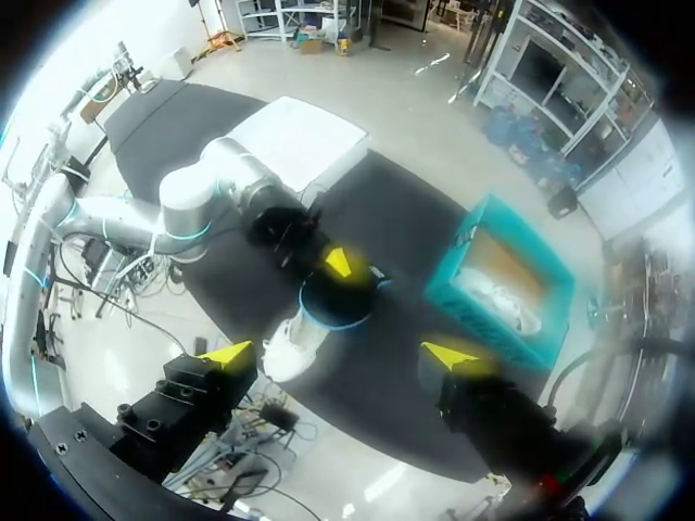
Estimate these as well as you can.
The distance from the camera to the spot at 408,295 is 55.6cm.
Between the spot at 245,435 and the spot at 518,173, the lens is nearest to the spot at 245,435.
A straight line from the spot at 161,310 to the spot at 521,291 would be 204.2cm long.
